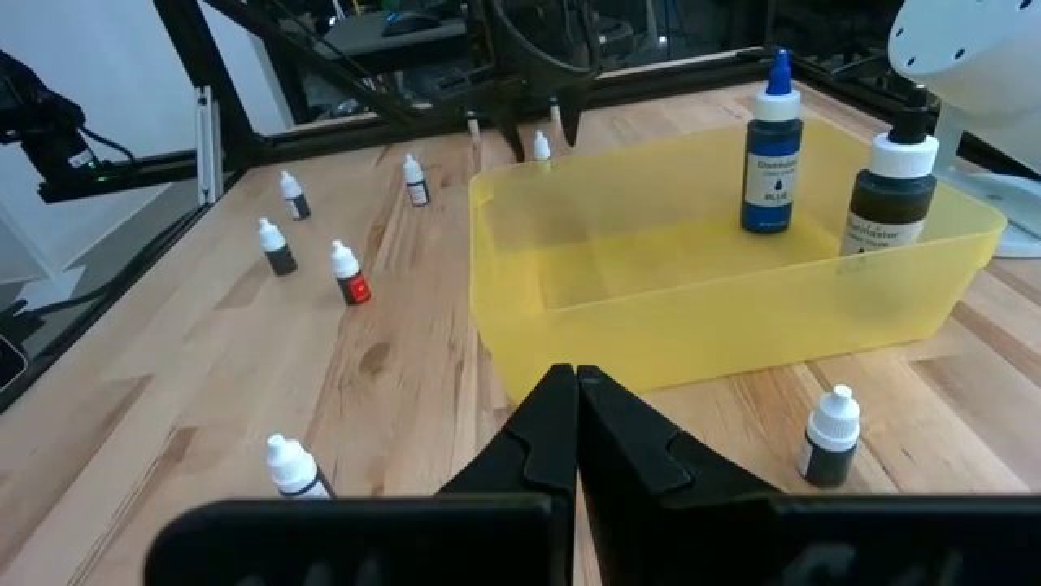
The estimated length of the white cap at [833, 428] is 24 mm.
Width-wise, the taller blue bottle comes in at 32 mm.
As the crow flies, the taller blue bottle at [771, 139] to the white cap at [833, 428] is 218 mm.
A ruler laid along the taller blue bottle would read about 118 mm.
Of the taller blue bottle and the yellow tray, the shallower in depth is the yellow tray.
